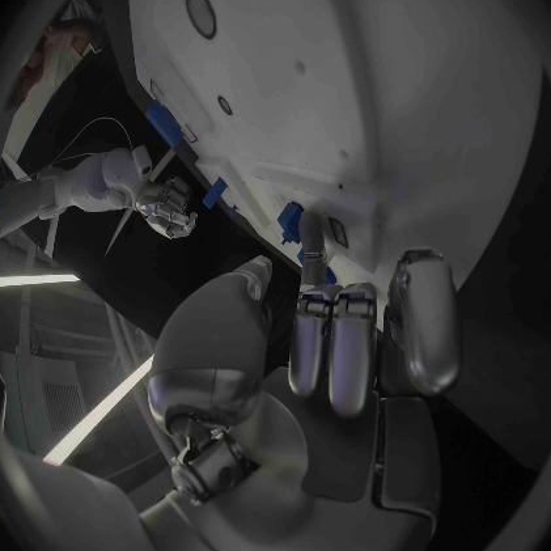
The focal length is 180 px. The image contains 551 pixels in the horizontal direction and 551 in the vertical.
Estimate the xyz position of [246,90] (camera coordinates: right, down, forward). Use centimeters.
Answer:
(-1.5, -7.1, 6.7)

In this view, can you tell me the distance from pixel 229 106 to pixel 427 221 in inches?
4.61

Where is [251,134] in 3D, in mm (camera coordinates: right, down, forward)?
(-15, -70, 96)

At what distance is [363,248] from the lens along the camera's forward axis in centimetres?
9.8

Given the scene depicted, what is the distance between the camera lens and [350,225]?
93 millimetres

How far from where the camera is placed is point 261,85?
0.194ft

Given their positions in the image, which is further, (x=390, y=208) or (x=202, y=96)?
(x=202, y=96)

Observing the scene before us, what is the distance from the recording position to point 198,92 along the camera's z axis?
0.113 meters

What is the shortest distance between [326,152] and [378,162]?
0.072ft

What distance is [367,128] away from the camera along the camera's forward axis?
45 mm

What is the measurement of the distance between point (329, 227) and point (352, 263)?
0.049 meters

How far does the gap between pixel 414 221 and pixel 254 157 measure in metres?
0.109

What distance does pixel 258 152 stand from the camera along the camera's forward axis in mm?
109

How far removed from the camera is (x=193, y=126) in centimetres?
13.2

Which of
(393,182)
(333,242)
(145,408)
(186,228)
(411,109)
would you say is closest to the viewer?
(411,109)

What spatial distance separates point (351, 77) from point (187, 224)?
34.8 centimetres

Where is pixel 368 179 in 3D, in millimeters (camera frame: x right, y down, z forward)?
(36, -30, 59)

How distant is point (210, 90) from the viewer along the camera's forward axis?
86 millimetres

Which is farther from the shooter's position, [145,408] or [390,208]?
[145,408]

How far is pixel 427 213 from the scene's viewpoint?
0.177 feet

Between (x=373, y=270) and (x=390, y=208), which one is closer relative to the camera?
(x=390, y=208)

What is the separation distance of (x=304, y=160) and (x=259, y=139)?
3.4cm

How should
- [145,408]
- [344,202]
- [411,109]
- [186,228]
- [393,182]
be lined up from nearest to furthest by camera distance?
[411,109] < [393,182] < [344,202] < [186,228] < [145,408]
